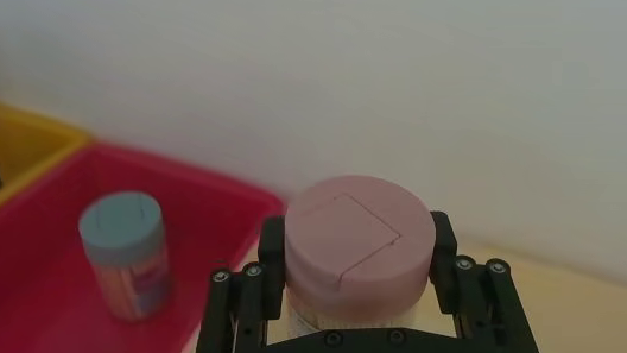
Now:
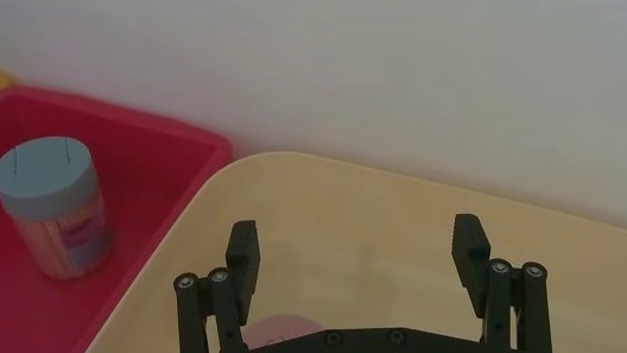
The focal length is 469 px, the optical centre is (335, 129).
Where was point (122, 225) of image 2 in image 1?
[181, 273]
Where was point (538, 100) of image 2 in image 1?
[565, 171]
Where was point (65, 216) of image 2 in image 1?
[137, 265]
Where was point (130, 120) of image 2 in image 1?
[192, 178]
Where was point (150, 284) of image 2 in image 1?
hidden
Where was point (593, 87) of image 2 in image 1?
[617, 160]
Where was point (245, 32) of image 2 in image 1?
[298, 105]
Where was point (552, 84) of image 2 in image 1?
[578, 157]
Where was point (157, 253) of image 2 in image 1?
hidden
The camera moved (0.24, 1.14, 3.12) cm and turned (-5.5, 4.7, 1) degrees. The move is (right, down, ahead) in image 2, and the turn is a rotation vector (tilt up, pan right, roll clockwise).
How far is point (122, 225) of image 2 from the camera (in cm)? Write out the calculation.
In image 1: (181, 273)
Lens distortion: small
With the camera's turn undone = (181, 273) rotated by (5.5, -4.7, -1) degrees = (144, 232)
Shift in x = 144 - 122 = 22 px
Pixels from centre = 144 - 335 = -191 px
Depth = (focal length · move right - pixels from centre · move ahead) / shift = (469 · 0.24 - (-191) · 3.12) / 22 = (112.56 - (-595.92)) / 22 = 708.48 / 22 = 32.2 cm
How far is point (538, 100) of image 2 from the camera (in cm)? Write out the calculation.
In image 1: (565, 171)
Lens distortion: small
With the camera's turn undone = (565, 171) rotated by (5.5, -4.7, -1) degrees = (519, 122)
Shift in y = 122 - 100 = 22 px
Pixels from centre = 122 - 129 = -7 px
Depth = (focal length · move down - pixels from centre · move ahead) / shift = (469 · 1.14 - (-7) · 3.12) / 22 = (534.66 - (-21.84)) / 22 = 556.5 / 22 = 25.3 cm
